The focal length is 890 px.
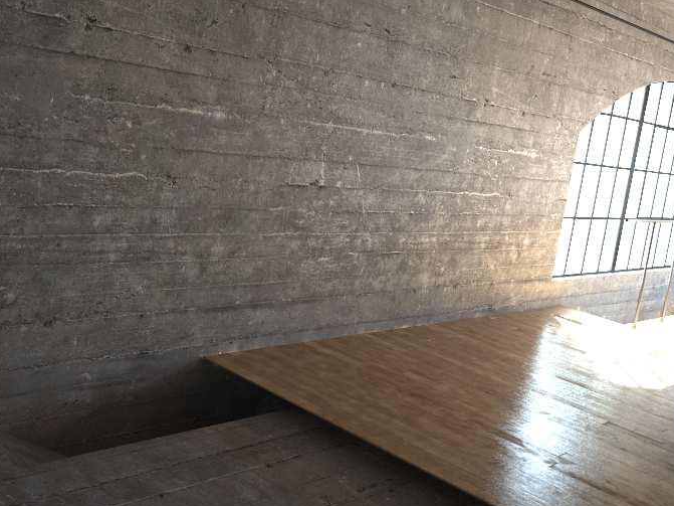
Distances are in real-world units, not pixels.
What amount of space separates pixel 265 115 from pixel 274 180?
348 millimetres

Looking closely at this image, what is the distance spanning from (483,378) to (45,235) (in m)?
2.45

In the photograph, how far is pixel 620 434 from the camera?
4.38 meters

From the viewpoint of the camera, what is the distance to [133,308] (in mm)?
3986

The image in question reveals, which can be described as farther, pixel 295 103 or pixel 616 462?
pixel 295 103

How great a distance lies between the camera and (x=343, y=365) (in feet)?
15.2

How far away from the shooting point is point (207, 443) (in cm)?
362

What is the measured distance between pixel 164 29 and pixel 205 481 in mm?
1822

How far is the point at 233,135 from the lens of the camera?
416 cm

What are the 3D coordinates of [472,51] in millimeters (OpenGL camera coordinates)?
(852, 1255, -5457)

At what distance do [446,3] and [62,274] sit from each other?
2.78 metres

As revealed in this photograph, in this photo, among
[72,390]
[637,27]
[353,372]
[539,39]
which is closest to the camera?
[72,390]

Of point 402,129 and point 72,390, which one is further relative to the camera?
point 402,129

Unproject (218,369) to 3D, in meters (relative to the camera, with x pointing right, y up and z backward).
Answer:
(-0.59, -0.57, -4.49)

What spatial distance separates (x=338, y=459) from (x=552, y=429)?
3.79ft

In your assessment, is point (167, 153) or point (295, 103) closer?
point (167, 153)

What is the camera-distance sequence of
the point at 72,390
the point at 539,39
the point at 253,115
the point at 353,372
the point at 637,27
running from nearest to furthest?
1. the point at 72,390
2. the point at 253,115
3. the point at 353,372
4. the point at 539,39
5. the point at 637,27

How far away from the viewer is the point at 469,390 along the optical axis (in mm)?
4609

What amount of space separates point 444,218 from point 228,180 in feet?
6.22

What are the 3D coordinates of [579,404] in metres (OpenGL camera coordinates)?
(1.25, -0.77, -4.72)

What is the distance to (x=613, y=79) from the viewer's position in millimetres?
7013

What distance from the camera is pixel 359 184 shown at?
4945 mm

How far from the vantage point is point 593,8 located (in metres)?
6.19
